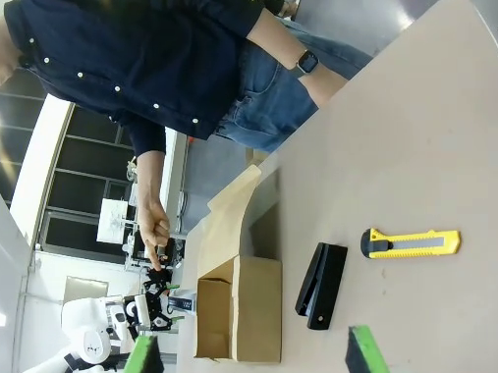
Scanning this photo from top to bottom, which do you reach first, the black stapler at (x=322, y=279) or the watch at (x=307, y=63)?
Answer: The watch
Picture a shutter sliding up over the image from the bottom. Which gets covered first: the black stapler at (x=322, y=279) or the watch at (x=307, y=63)?
Answer: The black stapler
